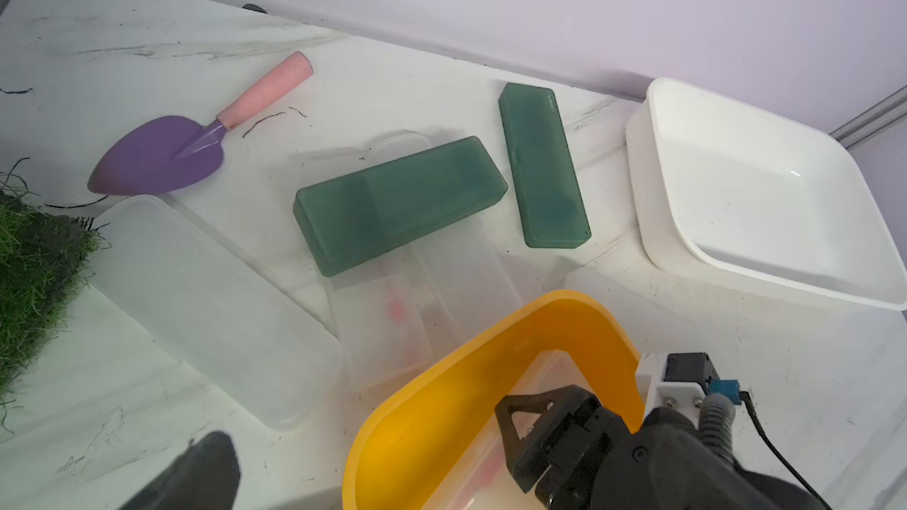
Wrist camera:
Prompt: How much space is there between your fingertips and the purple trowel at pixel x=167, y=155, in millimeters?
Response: About 388 millimeters straight-line.

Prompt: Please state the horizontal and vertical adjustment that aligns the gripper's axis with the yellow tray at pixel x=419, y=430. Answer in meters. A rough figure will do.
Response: Shift 0.03 meters to the left and 0.20 meters down.

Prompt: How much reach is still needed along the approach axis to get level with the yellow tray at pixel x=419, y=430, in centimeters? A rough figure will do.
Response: Roughly 16 centimeters.

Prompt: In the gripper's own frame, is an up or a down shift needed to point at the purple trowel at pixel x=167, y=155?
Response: It's down in the gripper's frame.

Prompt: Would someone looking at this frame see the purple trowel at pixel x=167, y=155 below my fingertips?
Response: No.

